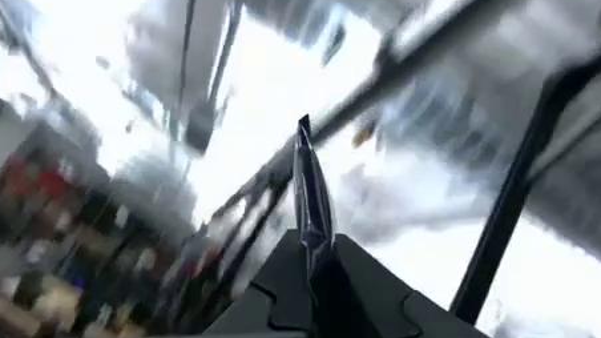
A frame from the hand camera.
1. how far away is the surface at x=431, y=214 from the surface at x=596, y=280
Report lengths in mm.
My estimate is 1251 mm.
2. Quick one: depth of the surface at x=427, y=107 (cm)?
Maybe 280.9 cm.
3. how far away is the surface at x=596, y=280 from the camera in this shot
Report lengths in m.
About 3.165 m from the camera.
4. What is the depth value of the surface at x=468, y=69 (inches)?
Depth: 99.0 in.
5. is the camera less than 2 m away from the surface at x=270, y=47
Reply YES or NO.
NO.
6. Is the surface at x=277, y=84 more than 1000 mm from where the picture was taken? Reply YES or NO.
YES.
